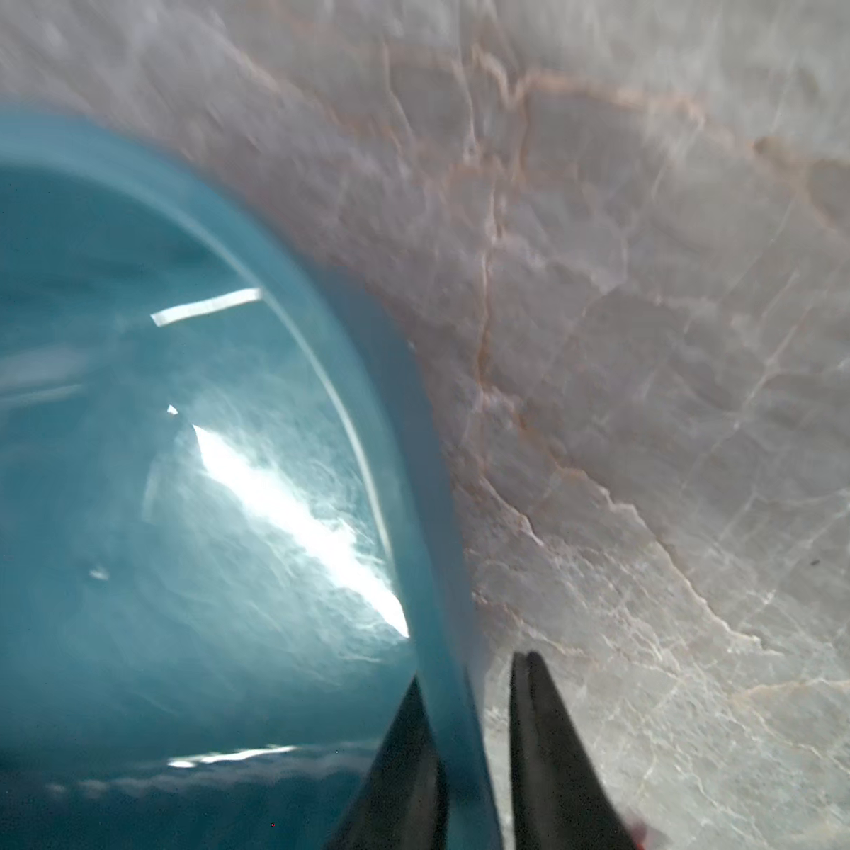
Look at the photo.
> Could you tell me how far to the left or right the storage box seen at (x=88, y=369) is from the fingers in inches? Just the number. Count right as positive.
-4.0
> Forward gap along the gripper's axis between gripper tips and the storage box seen at (x=88, y=369) in inches? Just the number.
2.1
